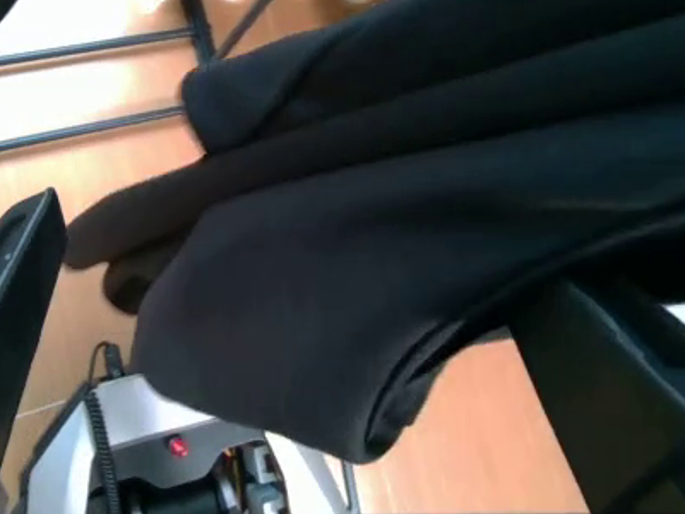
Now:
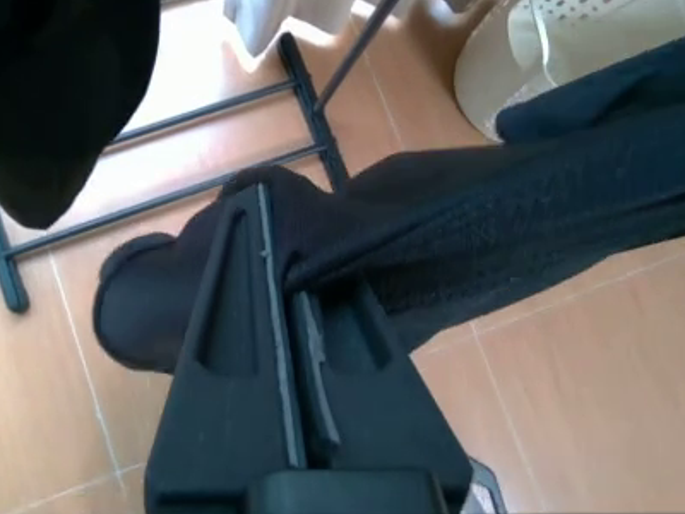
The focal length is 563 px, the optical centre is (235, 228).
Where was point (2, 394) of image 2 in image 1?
out of view
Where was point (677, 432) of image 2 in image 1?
[504, 410]
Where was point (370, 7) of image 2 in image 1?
out of view
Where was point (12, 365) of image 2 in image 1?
out of view
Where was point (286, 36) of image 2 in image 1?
out of view
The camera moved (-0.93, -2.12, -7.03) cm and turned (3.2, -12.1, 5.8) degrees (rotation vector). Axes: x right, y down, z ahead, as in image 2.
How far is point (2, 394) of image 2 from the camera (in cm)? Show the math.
In image 1: out of view, so can't triangulate
Depth: about 115.3 cm
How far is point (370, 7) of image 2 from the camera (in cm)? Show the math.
In image 1: out of view, so can't triangulate
Depth: about 138.0 cm
